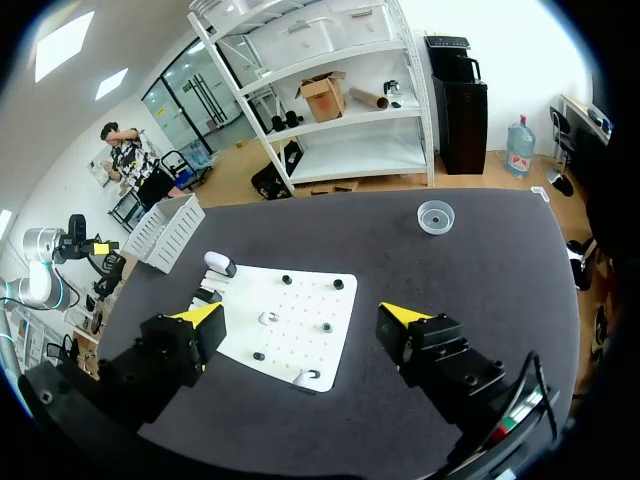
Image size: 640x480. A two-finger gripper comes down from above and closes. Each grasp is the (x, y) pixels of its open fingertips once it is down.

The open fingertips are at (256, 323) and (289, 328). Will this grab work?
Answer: Yes

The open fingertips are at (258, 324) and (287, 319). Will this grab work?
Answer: Yes

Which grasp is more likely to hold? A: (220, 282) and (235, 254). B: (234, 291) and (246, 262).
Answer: A

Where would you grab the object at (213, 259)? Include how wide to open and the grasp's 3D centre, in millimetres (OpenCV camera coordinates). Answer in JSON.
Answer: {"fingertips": [[207, 278], [240, 253]], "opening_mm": 81, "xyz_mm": [-152, 59, 358]}

